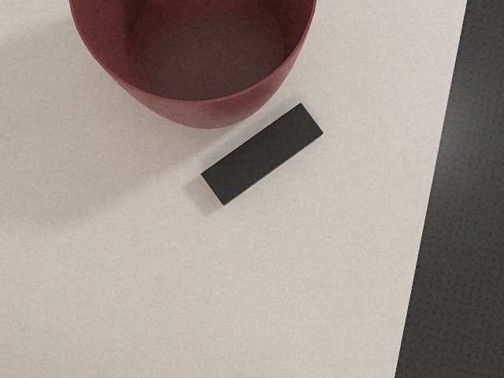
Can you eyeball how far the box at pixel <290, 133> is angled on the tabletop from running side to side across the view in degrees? 36 degrees
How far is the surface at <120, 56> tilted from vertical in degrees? 8 degrees
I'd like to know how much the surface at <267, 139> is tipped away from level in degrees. 0 degrees
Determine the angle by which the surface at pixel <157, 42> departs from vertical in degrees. 90 degrees
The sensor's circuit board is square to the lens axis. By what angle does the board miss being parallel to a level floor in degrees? 6 degrees
